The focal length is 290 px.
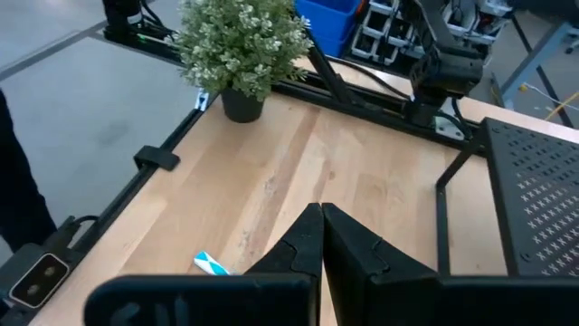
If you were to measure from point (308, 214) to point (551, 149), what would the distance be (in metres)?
0.391

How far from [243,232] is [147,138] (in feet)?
4.450

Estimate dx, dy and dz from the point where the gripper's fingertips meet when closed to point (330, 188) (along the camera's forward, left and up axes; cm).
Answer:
(32.3, -4.9, -1.7)

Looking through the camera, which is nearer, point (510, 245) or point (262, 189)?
point (510, 245)

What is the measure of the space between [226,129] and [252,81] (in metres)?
0.136

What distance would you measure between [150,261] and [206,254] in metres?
0.064

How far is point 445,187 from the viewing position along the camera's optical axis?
0.459m

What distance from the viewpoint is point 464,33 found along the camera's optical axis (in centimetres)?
182.5

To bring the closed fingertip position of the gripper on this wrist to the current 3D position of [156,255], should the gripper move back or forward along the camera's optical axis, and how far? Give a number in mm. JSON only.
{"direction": "forward", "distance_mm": 226}

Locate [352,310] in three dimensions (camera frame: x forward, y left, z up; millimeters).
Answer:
(68, -14, -34)

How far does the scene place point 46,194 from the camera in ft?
4.068

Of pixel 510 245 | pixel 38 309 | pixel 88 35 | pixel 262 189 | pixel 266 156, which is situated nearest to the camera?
pixel 510 245

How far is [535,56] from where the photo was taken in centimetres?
200.7

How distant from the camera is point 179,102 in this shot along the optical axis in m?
1.727

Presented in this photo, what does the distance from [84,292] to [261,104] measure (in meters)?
0.342

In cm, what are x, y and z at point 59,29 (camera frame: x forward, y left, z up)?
(204.6, 164.1, 95.8)

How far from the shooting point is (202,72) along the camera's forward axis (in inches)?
13.99

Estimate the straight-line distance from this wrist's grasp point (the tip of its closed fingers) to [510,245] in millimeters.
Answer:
236

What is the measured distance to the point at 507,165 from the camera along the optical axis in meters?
0.313

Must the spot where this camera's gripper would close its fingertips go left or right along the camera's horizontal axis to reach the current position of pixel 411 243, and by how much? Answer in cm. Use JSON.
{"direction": "right", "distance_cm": 15.3}

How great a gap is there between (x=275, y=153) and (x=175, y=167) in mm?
149

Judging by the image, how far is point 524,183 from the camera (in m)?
0.299

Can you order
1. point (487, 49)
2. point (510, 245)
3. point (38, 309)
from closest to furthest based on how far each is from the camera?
point (510, 245)
point (38, 309)
point (487, 49)

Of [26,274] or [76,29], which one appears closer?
[26,274]

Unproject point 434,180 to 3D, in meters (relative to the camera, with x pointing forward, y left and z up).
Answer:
(0.473, -0.234, -0.026)

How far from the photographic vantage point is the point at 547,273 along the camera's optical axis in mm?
237

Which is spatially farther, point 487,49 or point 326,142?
point 487,49
